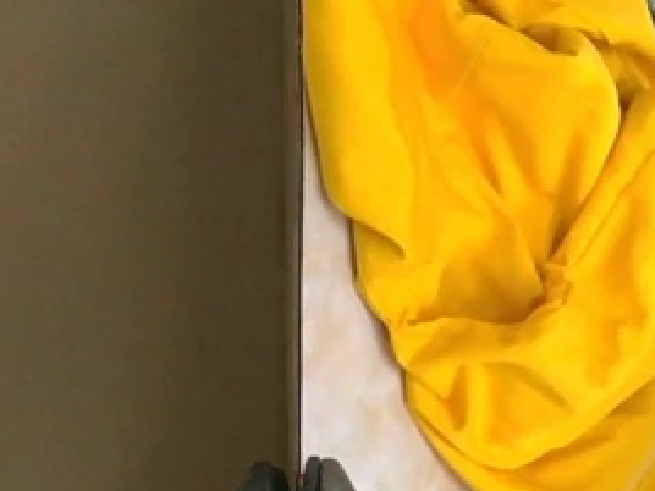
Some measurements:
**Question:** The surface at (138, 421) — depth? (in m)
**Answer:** 0.205 metres

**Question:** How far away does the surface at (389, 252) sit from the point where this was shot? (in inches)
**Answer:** 20.2 inches

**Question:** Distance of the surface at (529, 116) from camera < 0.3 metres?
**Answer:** No

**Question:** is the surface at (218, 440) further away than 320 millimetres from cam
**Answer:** No

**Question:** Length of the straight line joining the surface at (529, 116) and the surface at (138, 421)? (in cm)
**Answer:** 38.9 centimetres

